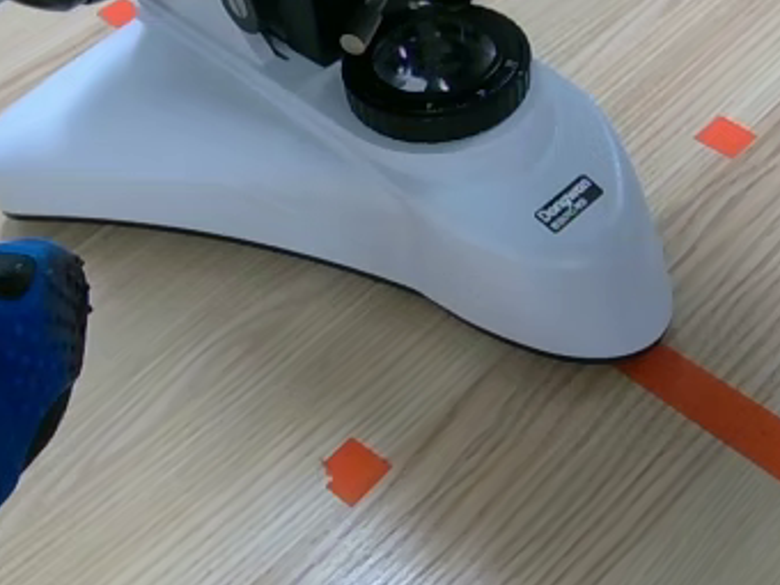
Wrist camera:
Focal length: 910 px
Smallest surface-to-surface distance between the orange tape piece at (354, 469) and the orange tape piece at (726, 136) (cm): 19.7
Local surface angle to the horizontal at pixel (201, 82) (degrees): 14
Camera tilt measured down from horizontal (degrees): 51
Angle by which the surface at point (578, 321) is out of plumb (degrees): 19
